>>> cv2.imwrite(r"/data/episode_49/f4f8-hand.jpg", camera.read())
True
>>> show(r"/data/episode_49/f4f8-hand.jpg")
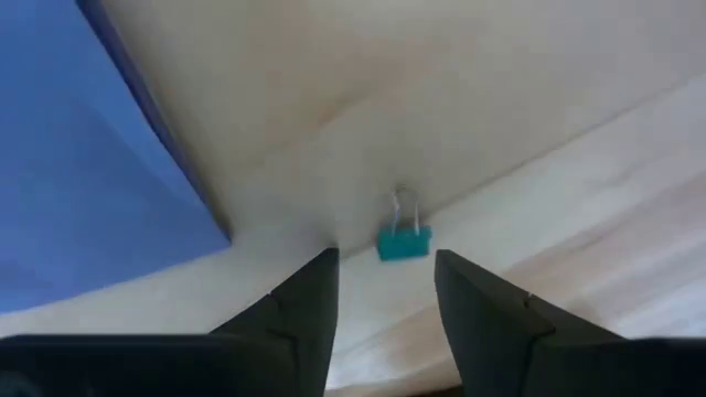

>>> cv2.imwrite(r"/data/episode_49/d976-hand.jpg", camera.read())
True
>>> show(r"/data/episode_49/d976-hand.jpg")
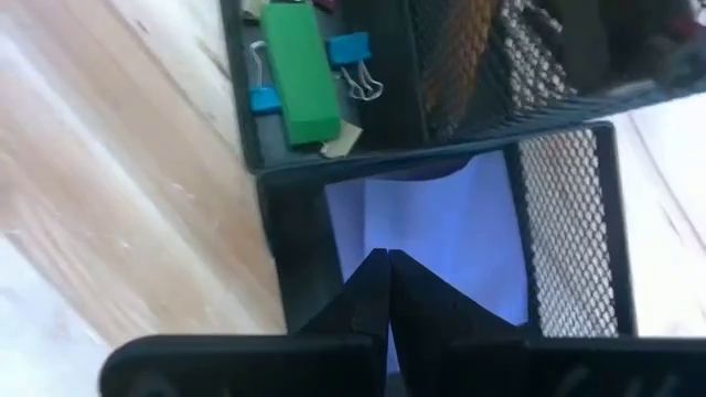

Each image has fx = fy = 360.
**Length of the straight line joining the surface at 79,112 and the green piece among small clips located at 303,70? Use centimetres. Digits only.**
8.0

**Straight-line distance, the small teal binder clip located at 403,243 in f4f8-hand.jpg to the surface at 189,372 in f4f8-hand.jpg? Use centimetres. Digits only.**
7.8

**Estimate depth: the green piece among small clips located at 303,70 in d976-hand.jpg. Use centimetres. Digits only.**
12.7

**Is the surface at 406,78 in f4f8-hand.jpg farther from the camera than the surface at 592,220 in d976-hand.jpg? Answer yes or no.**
No.

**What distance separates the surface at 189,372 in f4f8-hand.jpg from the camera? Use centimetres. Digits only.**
3.6

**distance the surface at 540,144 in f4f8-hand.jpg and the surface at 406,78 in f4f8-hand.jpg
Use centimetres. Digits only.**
4.8

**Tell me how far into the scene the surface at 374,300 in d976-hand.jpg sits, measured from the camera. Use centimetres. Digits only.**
7.2

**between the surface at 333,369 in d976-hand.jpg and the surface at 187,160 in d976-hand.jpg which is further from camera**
surface at 187,160 in d976-hand.jpg

